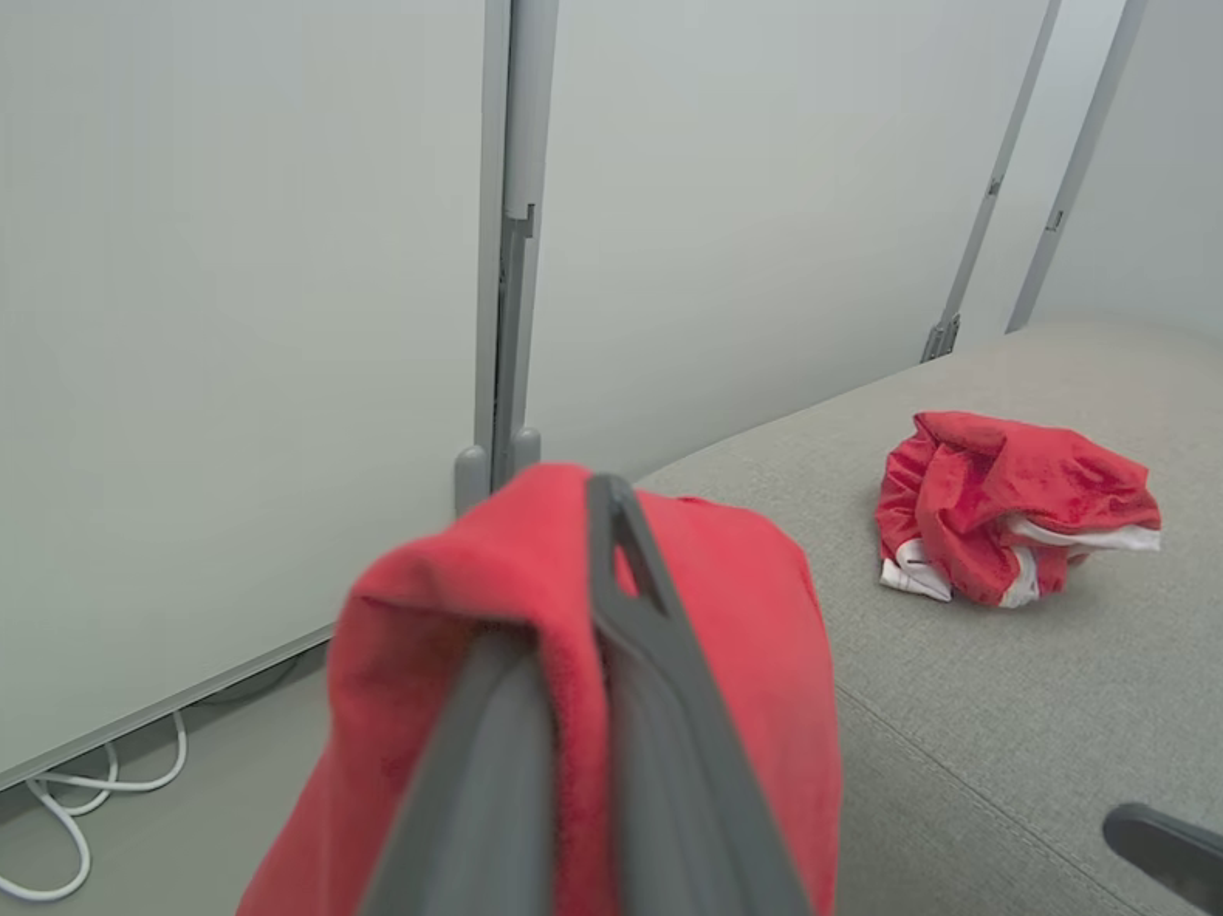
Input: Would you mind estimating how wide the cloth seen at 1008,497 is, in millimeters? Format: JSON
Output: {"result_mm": 113}
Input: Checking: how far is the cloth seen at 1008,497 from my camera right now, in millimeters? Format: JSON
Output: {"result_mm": 443}
